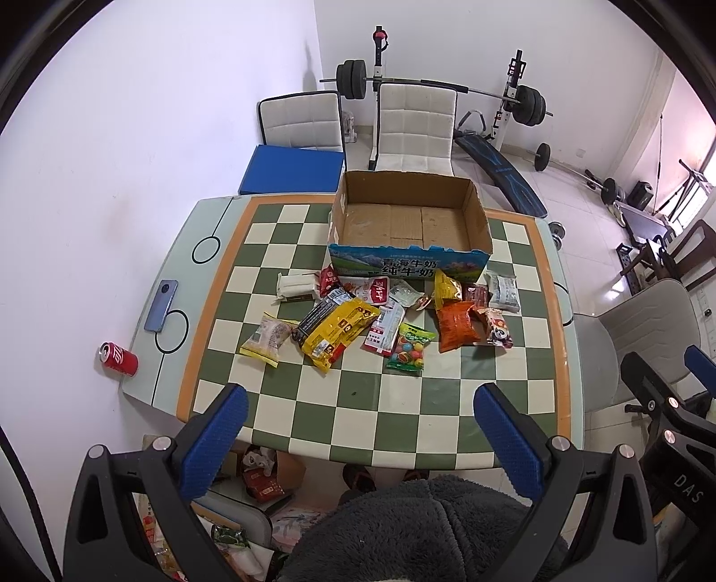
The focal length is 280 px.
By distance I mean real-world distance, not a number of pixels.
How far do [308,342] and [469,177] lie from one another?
1830mm

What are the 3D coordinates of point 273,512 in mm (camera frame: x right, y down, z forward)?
(-326, 780, 787)

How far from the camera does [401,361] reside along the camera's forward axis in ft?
1.603

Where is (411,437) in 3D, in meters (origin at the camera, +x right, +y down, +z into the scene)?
(0.090, 0.230, 0.438)

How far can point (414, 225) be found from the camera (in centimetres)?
64.3

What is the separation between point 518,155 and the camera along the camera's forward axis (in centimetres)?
193.2

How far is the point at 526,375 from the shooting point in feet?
1.591

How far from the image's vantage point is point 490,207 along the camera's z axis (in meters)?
1.593

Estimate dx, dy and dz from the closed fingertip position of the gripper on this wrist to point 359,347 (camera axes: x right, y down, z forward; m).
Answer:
(0.000, 0.043, 0.386)

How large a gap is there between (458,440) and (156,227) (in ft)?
2.850

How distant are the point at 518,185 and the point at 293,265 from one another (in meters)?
1.703

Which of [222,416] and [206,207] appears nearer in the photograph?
[222,416]

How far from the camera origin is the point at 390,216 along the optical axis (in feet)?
2.159

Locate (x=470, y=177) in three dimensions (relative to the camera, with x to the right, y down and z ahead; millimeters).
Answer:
(815, -940, 1740)

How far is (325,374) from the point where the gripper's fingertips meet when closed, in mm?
375

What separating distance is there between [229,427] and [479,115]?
7.944 feet

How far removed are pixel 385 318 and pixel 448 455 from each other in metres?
0.289

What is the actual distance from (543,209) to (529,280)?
1.330 m

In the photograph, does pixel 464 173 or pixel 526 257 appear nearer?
pixel 526 257

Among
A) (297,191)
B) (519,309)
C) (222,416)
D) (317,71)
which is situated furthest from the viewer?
(317,71)

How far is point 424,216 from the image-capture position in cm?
65.7

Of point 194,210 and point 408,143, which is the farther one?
point 408,143

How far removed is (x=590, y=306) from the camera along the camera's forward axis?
50.04 inches

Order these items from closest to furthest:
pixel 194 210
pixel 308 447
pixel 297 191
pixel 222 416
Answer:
pixel 222 416, pixel 308 447, pixel 194 210, pixel 297 191

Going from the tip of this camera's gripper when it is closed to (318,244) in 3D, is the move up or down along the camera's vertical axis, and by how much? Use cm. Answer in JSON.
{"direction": "up", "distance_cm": 17.7}

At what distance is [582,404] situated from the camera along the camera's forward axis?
1.439ft

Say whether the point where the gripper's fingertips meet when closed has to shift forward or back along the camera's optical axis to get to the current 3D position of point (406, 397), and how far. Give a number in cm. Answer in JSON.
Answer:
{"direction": "forward", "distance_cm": 34.2}
